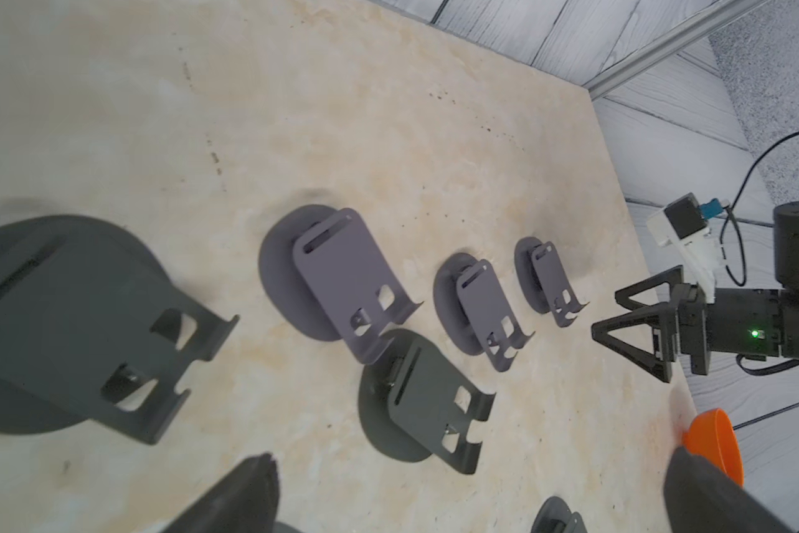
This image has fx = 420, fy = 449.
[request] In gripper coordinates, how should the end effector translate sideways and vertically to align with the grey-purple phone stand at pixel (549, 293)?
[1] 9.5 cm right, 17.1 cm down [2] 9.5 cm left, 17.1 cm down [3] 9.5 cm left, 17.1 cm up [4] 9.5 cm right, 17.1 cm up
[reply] 1
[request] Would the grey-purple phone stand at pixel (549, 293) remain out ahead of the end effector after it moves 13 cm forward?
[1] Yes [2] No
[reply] 1
